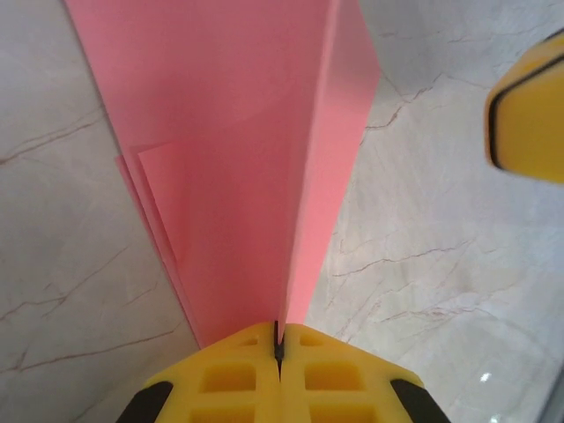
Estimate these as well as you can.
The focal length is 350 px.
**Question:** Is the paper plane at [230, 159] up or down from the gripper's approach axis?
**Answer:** The gripper should go up.

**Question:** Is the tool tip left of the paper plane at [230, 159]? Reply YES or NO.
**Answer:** NO

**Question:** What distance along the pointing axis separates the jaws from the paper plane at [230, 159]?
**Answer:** 0.023m or so.

